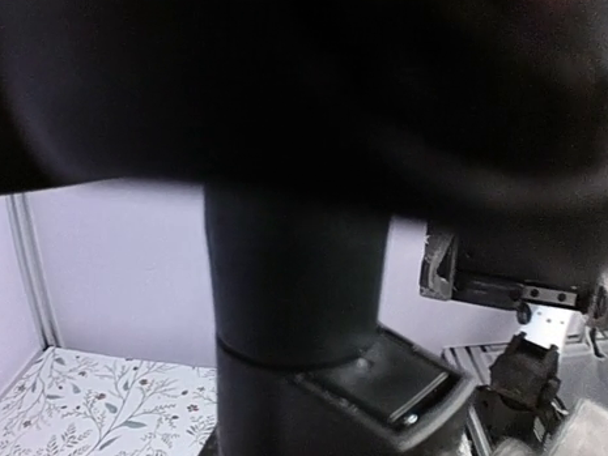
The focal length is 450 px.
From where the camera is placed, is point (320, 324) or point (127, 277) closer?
point (320, 324)

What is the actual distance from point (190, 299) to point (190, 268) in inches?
2.29

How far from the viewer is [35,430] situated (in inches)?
20.50

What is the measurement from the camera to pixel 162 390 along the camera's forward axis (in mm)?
641

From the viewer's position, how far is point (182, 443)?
53.8 cm

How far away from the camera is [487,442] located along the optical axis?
527 millimetres

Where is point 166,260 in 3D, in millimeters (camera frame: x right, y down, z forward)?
(-221, 54, 697)

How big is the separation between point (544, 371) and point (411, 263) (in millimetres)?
288

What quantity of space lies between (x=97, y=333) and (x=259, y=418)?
2.626ft

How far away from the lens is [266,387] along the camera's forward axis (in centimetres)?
6.2

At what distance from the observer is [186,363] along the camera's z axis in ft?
2.501

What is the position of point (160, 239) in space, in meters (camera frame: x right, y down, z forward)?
(-0.229, 0.020, 0.686)

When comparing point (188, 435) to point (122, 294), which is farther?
point (122, 294)

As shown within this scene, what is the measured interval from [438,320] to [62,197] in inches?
26.34

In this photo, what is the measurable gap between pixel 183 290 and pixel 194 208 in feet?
0.477

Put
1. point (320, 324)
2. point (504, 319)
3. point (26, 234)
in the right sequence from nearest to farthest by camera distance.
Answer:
point (320, 324) < point (26, 234) < point (504, 319)

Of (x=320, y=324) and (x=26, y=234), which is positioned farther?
(x=26, y=234)

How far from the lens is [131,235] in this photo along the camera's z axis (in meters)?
0.685

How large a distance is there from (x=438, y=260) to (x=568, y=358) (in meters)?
0.631

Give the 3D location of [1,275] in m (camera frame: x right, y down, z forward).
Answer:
(-0.505, 0.085, 0.628)

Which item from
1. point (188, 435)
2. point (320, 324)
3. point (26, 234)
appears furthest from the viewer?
point (26, 234)

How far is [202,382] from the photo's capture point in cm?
66.7

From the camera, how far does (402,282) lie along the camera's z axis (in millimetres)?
705
